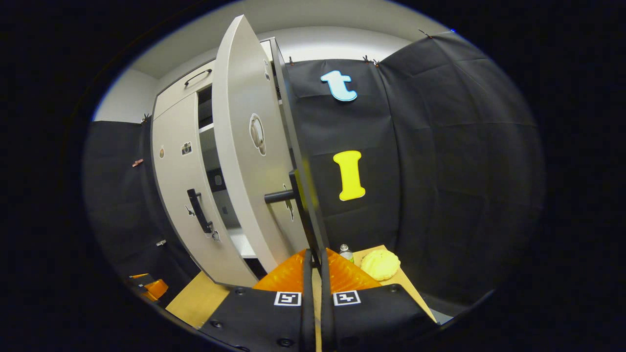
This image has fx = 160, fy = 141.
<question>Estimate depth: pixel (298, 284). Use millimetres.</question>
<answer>77 millimetres</answer>
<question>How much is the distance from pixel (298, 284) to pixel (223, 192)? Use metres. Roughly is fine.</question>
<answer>0.66 metres</answer>
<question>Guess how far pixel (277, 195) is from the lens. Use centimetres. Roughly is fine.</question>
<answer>13 centimetres</answer>
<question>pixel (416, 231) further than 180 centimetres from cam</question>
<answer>nope</answer>
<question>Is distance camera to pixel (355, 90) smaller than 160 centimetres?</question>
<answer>yep</answer>
